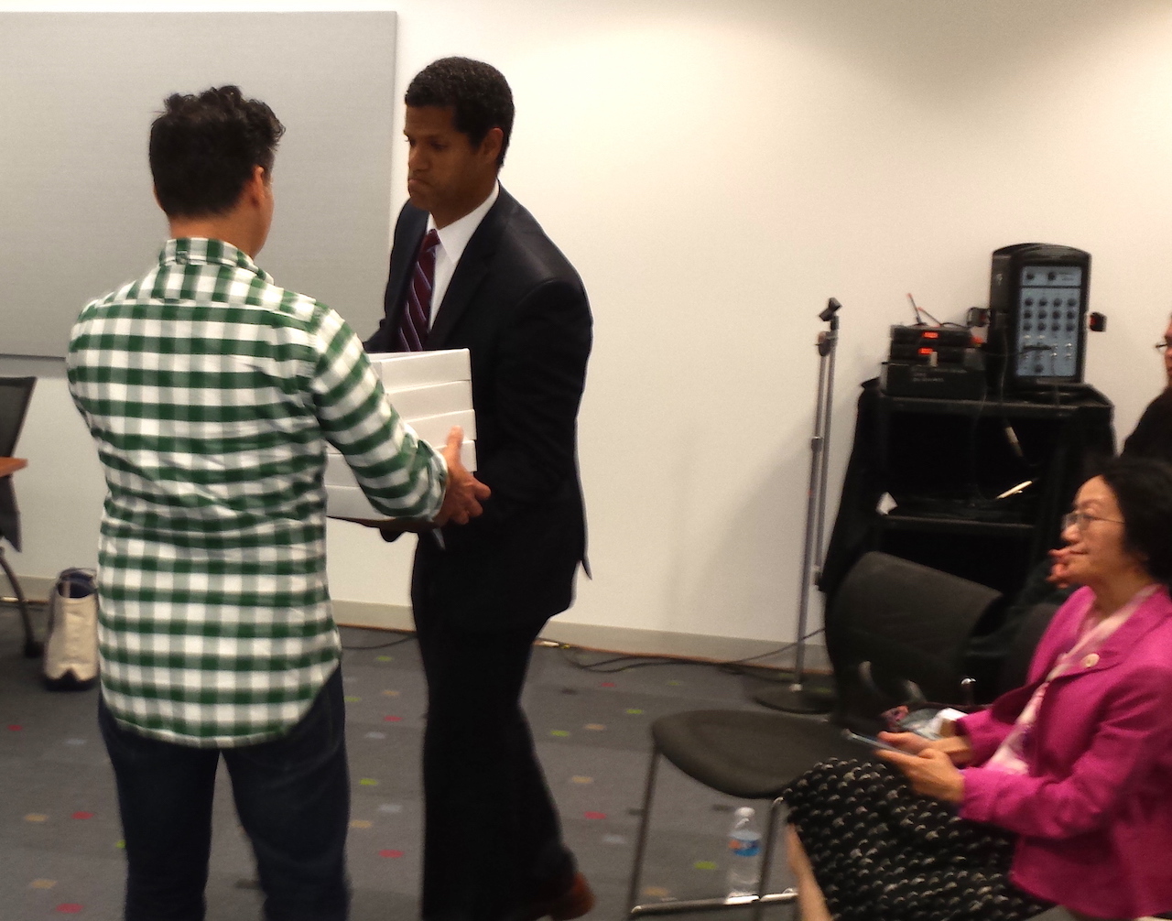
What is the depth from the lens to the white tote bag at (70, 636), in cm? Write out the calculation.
Edge pixels: (70, 567), (70, 689)
Actual size across the line of sight ≈ 37.2 cm
Size in pixels = 689 - 567 = 122 px
Focal length ≈ 1240 px
Distance from the camera = focal length · actual size / size in pixels = 1240 · 37.2 / 122 = 378.1 cm
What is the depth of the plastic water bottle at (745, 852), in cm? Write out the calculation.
Edge pixels: (746, 807), (741, 897)
Actual size across the line of sight ≈ 20.0 cm
Size in pixels = √((746 - 741)² + (897 - 807)²) = 90 px
Distance from the camera = focal length · actual size / size in pixels = 1240 · 20.0 / 90 = 275.6 cm
